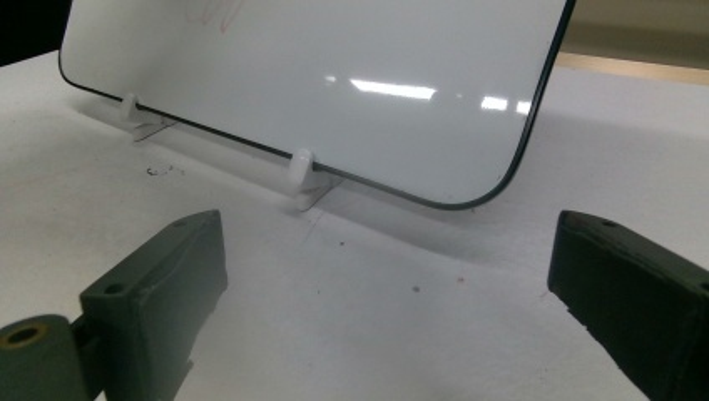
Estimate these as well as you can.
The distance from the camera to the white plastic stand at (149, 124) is 28.8 cm.
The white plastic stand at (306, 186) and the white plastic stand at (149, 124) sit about 16.8 cm from each other.
